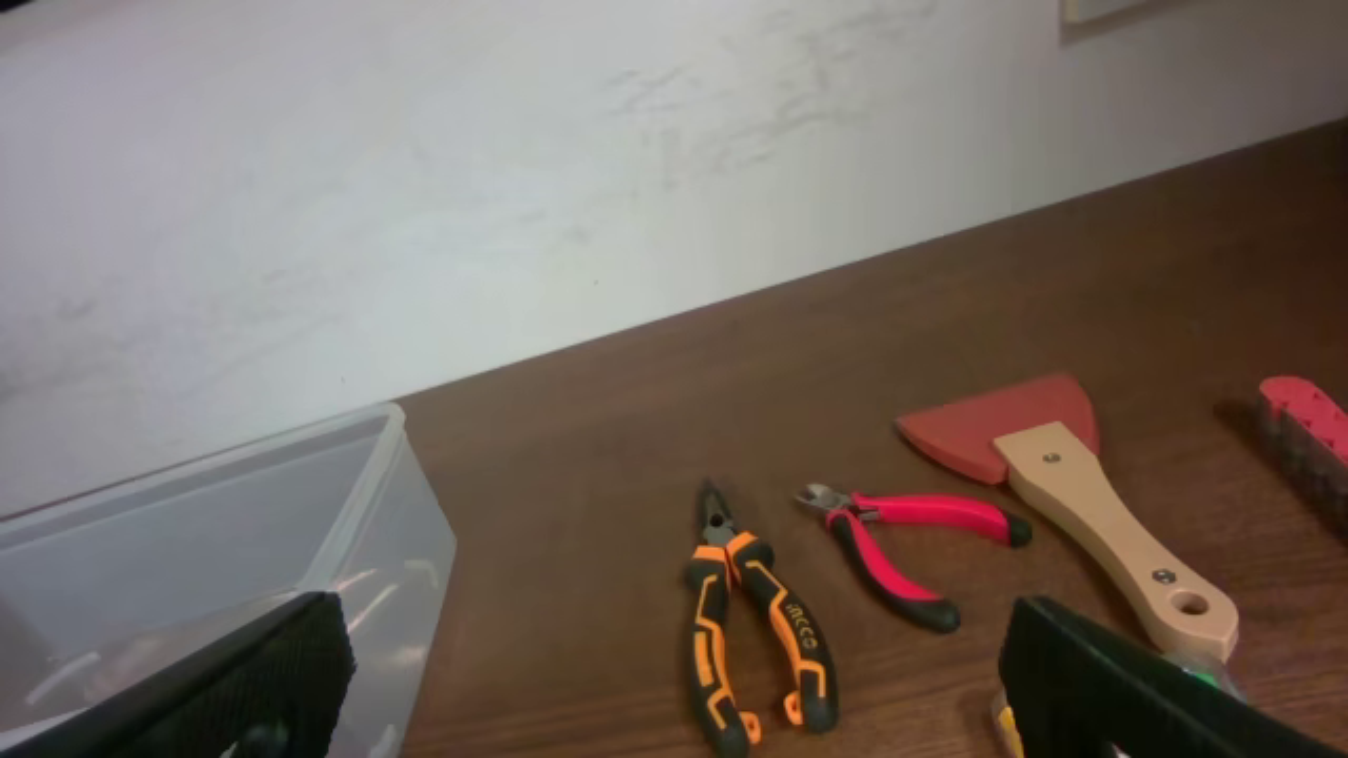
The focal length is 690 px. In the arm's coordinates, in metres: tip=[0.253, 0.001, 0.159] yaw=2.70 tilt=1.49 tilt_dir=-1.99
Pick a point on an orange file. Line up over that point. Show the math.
Orange file: at (1311, 428)
Where the gripper would land: below the image
Gap right in the image ≈ 0.231 m
Gap up in the image ≈ 0.170 m
Image right, in the arm's axes = (cos(yaw), sin(yaw)) = (cos(2.70), sin(2.70)) = (-0.904, 0.427)
Image up, in the arm's axes = (-sin(yaw), cos(yaw)) = (-0.427, -0.904)
Move = gap right × image right + gap up × image up = 0.231 × (-0.904, 0.427) + 0.170 × (-0.427, -0.904) = (-0.281, -0.055) m
New position = tip + move = (0.253, 0.001) + (-0.281, -0.055) = (-0.028, -0.054) m
Distance to move = √((-0.281)² + (-0.055)²) = 0.286 m
Lined up before moving (within 0.02 m)? 0.286 ≥ 0.02, so no
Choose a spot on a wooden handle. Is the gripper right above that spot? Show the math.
Wooden handle: at (1075, 483)
Where the gripper would land: below the image
Gap right in the image ≈ 0.138 m
Gap up in the image ≈ 0.171 m
Image right, in the arm's axes = (cos(yaw), sin(yaw)) = (cos(2.70), sin(2.70)) = (-0.904, 0.427)
Image up, in the arm's axes = (-sin(yaw), cos(yaw)) = (-0.427, -0.904)
Move = gap right × image right + gap up × image up = 0.138 × (-0.904, 0.427) + 0.171 × (-0.427, -0.904) = (-0.198, -0.096) m
New position = tip + move = (0.253, 0.001) + (-0.198, -0.096) = (0.055, -0.095) m
Distance to move = √((-0.198)² + (-0.096)²) = 0.220 m
Lined up (within 0.02 m)? 0.220 ≥ 0.02, so no
